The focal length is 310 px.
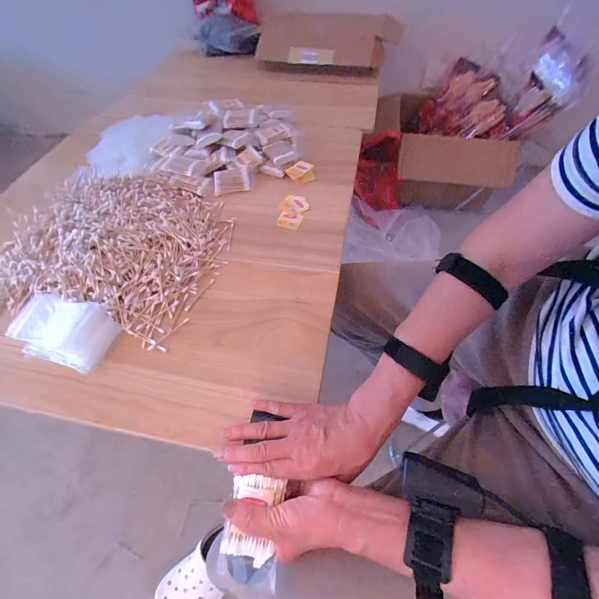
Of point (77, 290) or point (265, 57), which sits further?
point (265, 57)

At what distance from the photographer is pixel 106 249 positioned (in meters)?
0.495

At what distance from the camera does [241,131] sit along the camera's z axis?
2.252ft

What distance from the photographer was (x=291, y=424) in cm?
35.6

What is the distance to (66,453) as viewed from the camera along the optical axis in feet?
2.722

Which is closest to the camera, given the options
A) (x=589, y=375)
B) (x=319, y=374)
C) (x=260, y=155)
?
(x=589, y=375)

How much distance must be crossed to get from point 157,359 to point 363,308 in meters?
0.335

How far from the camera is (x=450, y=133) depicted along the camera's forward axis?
1140mm

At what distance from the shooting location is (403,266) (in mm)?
539

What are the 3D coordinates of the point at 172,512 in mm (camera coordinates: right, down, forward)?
(-309, 517, 752)

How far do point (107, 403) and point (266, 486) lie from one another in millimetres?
236

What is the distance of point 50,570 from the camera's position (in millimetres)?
710

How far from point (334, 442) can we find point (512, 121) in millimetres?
1234

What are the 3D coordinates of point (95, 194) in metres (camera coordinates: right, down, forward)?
(-0.387, -0.199, 0.586)

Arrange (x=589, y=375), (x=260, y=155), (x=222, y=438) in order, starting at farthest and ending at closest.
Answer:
1. (x=260, y=155)
2. (x=222, y=438)
3. (x=589, y=375)

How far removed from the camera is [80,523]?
759 millimetres

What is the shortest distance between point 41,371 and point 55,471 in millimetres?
597

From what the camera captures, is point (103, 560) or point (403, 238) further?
point (403, 238)

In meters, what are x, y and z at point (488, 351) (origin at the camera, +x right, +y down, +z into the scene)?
(0.251, 0.069, 0.410)

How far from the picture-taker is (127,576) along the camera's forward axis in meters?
0.693

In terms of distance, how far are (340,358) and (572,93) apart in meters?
1.086

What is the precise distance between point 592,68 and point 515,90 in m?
0.187

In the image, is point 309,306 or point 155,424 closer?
point 155,424
